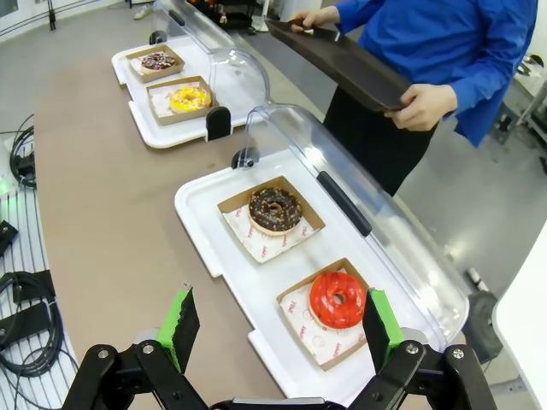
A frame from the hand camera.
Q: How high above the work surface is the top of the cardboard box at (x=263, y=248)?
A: 2.8 cm
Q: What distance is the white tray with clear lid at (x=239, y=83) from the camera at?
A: 62.0 cm
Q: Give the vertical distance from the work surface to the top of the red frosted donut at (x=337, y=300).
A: 4.8 cm
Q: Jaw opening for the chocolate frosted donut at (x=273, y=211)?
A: 8.8 cm
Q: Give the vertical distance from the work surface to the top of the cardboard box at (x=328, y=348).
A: 2.2 cm
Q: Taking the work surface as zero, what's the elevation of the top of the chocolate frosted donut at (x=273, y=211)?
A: 4.6 cm
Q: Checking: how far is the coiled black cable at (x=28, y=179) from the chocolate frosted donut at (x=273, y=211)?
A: 67.1 cm
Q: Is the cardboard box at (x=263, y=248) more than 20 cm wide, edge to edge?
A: no
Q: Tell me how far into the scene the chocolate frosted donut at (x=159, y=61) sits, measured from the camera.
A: 72.2 cm
